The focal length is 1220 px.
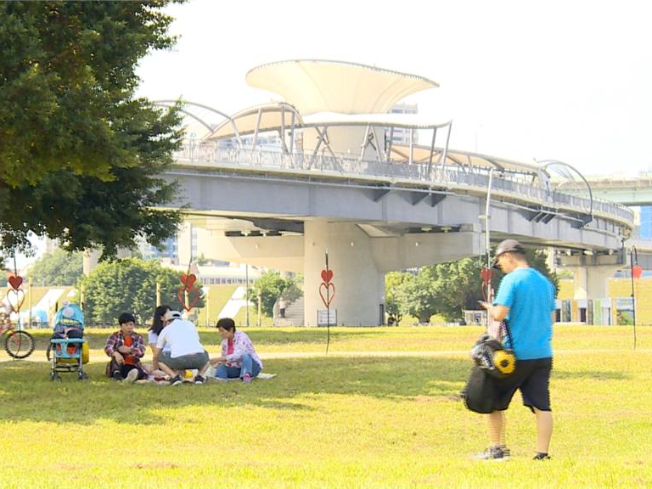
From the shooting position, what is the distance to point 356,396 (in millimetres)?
19278

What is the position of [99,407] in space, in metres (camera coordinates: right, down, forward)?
(-3.24, 2.34, 17.41)

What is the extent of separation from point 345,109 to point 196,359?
55662 mm

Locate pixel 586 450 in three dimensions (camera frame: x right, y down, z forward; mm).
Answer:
(2946, 2331, 13738)

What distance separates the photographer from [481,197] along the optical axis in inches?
2849

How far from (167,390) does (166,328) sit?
100cm

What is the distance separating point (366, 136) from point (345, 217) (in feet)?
17.1

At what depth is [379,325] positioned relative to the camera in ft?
233

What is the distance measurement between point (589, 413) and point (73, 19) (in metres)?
11.2

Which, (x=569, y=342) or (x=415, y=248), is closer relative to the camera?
(x=569, y=342)

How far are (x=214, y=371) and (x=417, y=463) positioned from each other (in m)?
10.2

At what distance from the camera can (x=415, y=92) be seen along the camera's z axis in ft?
255

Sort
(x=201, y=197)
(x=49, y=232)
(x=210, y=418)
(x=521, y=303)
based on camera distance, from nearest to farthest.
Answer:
1. (x=521, y=303)
2. (x=210, y=418)
3. (x=49, y=232)
4. (x=201, y=197)

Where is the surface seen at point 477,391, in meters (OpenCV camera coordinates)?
(1.40, 1.37, 11.26)

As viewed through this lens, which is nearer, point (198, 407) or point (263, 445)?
point (263, 445)

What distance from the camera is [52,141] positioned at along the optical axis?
20.9m

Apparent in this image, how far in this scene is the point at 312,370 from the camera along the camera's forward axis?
79.0 ft

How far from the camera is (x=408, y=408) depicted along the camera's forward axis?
58.2 feet

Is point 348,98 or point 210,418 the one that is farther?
point 348,98

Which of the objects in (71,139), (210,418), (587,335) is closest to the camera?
(210,418)

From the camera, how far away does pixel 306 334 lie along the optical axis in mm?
47600

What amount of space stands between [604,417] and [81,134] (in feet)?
33.3

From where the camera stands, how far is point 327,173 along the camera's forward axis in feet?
197
